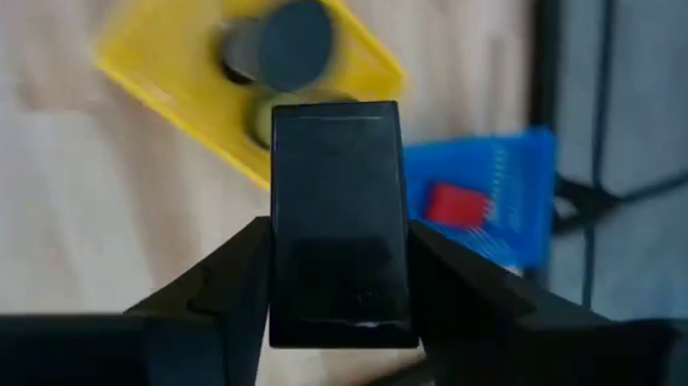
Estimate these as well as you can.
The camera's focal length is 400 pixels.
Which side of the frame, left or right, is free of the red block at pixel (455, 208)?
left
If the camera were level and pointing due south, would the red block at pixel (455, 208) be toward the west or east?
west
